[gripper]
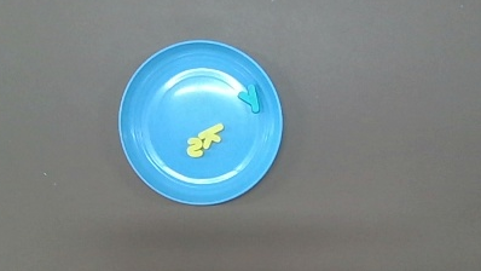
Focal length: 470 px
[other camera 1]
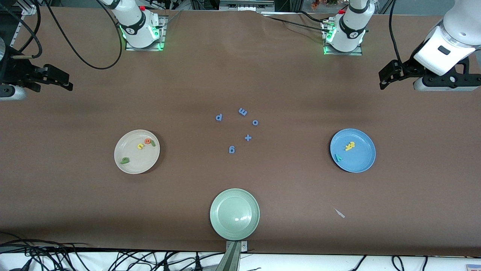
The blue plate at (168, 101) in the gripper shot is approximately 20 centimeters in width.
